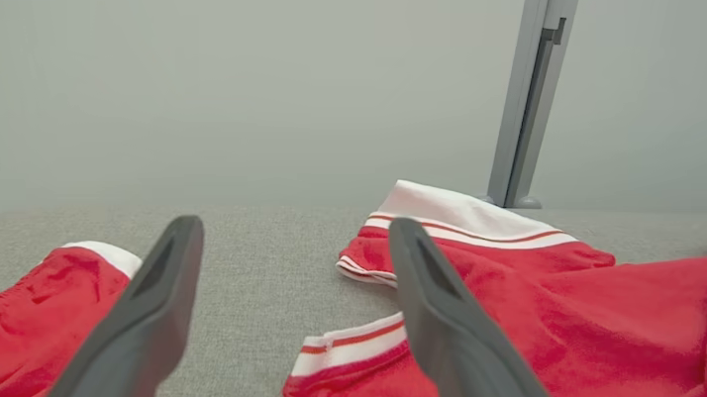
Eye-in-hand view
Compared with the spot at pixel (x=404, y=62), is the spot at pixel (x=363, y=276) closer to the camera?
yes
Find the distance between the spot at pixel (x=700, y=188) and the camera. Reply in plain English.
Around 77.8 cm.
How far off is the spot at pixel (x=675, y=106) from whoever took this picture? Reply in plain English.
71.8 cm or so.
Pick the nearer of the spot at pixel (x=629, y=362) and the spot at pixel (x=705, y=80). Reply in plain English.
The closer one is the spot at pixel (x=629, y=362).
